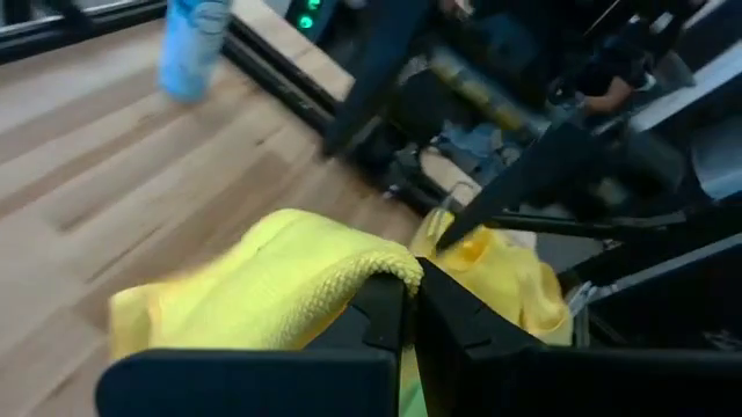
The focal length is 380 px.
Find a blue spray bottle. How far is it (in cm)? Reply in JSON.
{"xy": [197, 19], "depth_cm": 39.3}
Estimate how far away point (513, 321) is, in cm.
46.4
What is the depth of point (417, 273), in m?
0.092
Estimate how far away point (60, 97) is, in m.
0.400
